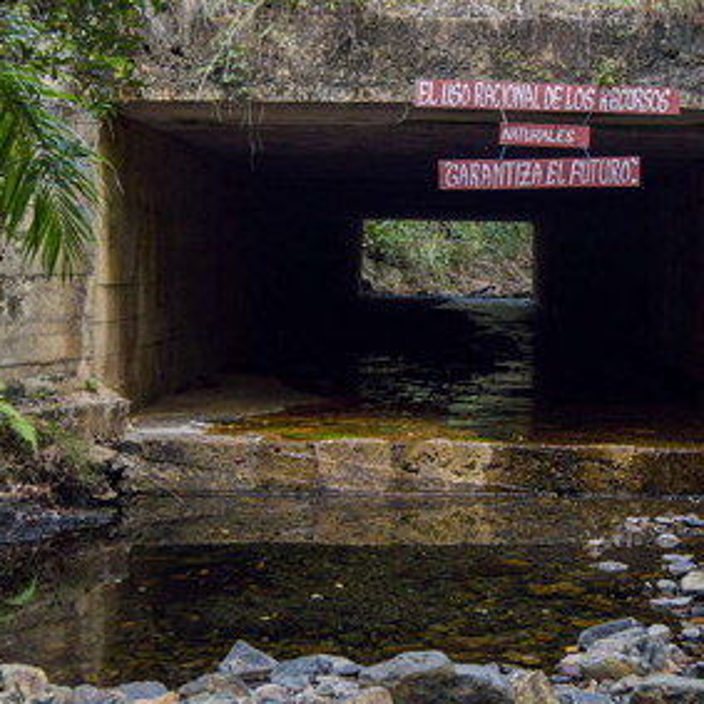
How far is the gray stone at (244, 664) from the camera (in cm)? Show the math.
Endpoints: (226, 653), (268, 678)
Real size ~ 18.0 cm
Size in the image = sqrt((268 - 226)**2 + (678 - 653)**2) = 49 px
Focal length ~ 1220 px
Depth = focal length * real size / size in the image = 1220 * 18.0 / 49 = 448.2 cm
